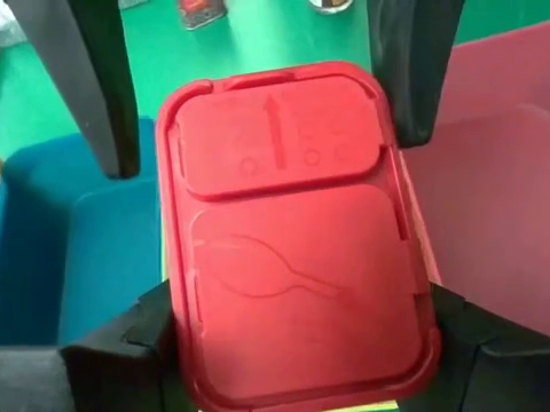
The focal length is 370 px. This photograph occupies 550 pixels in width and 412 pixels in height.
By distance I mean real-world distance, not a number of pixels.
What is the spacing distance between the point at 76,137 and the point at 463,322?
0.295 metres

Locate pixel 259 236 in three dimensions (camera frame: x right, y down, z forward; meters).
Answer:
(-0.003, 0.005, 0.064)

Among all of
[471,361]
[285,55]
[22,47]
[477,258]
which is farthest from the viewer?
[22,47]

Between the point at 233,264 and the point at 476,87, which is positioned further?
the point at 476,87

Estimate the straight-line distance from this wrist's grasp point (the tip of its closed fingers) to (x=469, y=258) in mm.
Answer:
173

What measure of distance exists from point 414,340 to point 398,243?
0.016m

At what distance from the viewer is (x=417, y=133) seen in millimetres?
71

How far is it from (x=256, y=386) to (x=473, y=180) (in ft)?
0.791

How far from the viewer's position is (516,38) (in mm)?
251

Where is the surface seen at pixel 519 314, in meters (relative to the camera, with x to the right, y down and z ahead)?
(0.140, 0.062, 0.220)

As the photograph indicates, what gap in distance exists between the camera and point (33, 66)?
45.9cm

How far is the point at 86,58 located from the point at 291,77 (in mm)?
37

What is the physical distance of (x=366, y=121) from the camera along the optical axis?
67 mm

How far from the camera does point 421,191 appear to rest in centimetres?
26.1

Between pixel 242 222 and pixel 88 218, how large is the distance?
0.306m

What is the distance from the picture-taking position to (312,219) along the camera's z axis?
0.065 m

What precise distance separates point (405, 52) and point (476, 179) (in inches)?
8.59

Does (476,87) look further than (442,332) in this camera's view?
Yes

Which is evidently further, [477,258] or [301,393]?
[477,258]

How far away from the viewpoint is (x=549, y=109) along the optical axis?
0.280 m

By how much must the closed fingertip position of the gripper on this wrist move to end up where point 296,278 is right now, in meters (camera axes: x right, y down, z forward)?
(0.000, -0.008, -0.046)

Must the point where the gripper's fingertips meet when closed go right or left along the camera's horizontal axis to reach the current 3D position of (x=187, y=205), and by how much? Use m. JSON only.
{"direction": "left", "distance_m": 0.019}

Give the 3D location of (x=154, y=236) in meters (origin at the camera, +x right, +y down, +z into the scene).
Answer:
(-0.101, 0.025, 0.303)

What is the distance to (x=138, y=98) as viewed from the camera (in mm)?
393

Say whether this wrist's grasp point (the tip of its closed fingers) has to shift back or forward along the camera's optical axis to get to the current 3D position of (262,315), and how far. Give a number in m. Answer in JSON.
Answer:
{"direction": "back", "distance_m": 0.047}

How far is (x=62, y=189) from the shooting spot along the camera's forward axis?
1.043ft

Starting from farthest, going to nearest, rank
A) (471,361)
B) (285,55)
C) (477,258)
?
(285,55) → (477,258) → (471,361)
